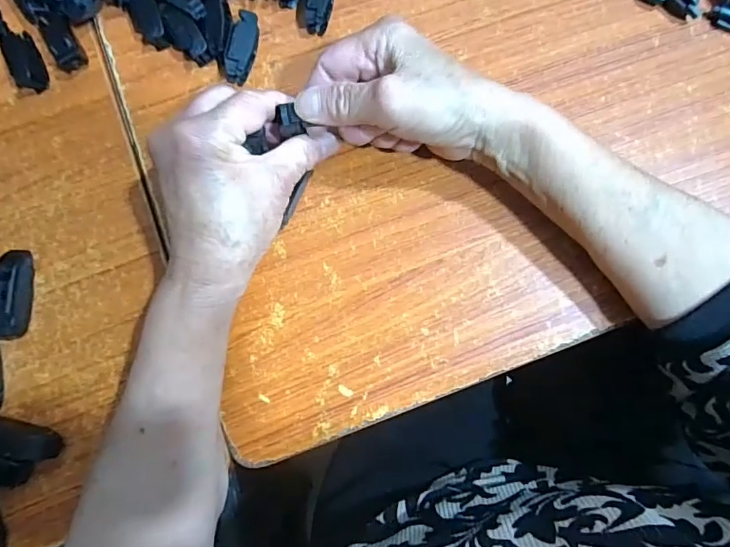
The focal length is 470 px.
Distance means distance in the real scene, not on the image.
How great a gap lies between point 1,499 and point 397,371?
262 millimetres

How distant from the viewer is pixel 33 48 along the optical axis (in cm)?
35.3

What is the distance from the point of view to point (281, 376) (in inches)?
12.44

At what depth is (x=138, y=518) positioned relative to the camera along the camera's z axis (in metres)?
0.261

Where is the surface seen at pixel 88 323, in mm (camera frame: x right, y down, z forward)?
(-182, 33, 331)

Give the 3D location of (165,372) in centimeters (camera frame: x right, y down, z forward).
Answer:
(-10.8, 5.4, 27.1)

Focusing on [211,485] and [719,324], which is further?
[211,485]

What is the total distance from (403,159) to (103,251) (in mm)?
216

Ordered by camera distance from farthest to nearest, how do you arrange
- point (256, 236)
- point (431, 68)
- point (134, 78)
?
1. point (134, 78)
2. point (256, 236)
3. point (431, 68)

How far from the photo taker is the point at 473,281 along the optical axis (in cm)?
31.7

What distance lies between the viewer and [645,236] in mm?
258

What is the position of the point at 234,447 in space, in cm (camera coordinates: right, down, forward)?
(-8.2, 11.1, 31.3)

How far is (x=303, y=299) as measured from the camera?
0.321m

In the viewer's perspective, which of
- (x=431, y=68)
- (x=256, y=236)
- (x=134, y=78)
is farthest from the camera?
(x=134, y=78)

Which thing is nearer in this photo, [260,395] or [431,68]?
[431,68]

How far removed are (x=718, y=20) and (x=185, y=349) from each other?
0.436 meters

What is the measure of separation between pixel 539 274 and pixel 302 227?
0.166m

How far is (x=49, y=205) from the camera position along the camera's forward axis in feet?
1.127

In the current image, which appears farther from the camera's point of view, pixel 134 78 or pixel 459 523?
pixel 134 78

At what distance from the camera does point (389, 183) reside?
1.077ft

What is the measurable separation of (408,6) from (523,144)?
16.1 cm

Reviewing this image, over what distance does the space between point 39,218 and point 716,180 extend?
476 mm

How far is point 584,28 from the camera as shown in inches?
13.11
